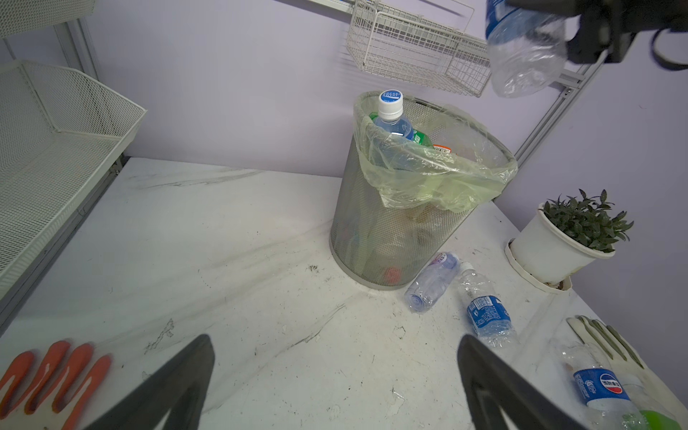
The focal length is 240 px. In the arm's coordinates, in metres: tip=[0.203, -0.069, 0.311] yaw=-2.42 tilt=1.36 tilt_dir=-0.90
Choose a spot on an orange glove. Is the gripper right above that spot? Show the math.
Orange glove: at (52, 356)
Spot straight below the gripper: below the image
Gap right in the image ≈ -0.272 m
Gap up in the image ≈ 0.081 m
Image right, in the arm's axes = (cos(yaw), sin(yaw)) = (cos(-2.42), sin(-2.42)) = (-0.751, -0.661)
Image up, in the arm's axes = (-sin(yaw), cos(yaw)) = (0.661, -0.751)
Move = gap right · image right + gap up · image up = -0.272 · (-0.751, -0.661) + 0.081 · (0.661, -0.751) = (0.258, 0.119) m
Goal = tip + move = (0.203, -0.069) + (0.258, 0.119) = (0.461, 0.050) m
Distance to move = √(0.258² + 0.119²) = 0.284 m
Lined up (within 0.02 m)? 0.284 ≥ 0.02, so no
